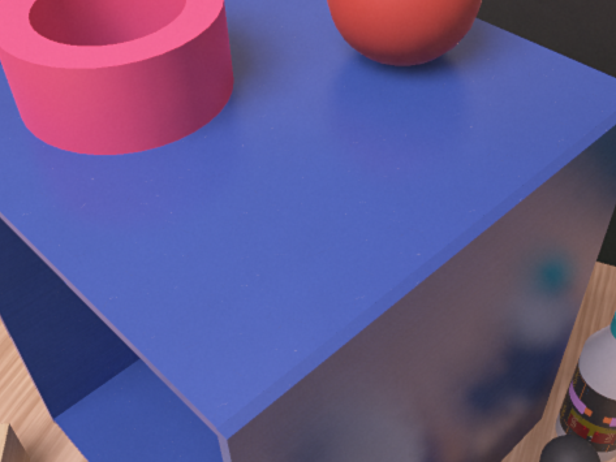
(1) Which is the more distant of the point at (558, 396) and the bottle at (614, 380)?
(1) the point at (558, 396)
(2) the bottle at (614, 380)
Solution: (1) the point at (558, 396)
(2) Which is the more distant of the point at (399, 379) and the point at (391, 305)?
(1) the point at (399, 379)
(2) the point at (391, 305)
Solution: (1) the point at (399, 379)
(3) Which is the more distant of the point at (511, 16) and the point at (509, 436)?
(1) the point at (511, 16)
(2) the point at (509, 436)
Solution: (1) the point at (511, 16)
(4) Which is the more distant of the point at (259, 68) and the point at (522, 371)?
(1) the point at (522, 371)
(2) the point at (259, 68)
Solution: (1) the point at (522, 371)
(5) How far is the point at (391, 305) away from the bottle at (614, 380)?
(1) 41.1 cm
(2) 28.4 cm
(3) 19.7 cm
(4) 13.6 cm
Solution: (2) 28.4 cm
(6) Not the pixel distance, the real one: how far is the point at (522, 371) from the point at (511, 16)?
(1) 26.7 cm
(2) 50.4 cm
(3) 7.5 cm
(4) 14.2 cm
Solution: (2) 50.4 cm
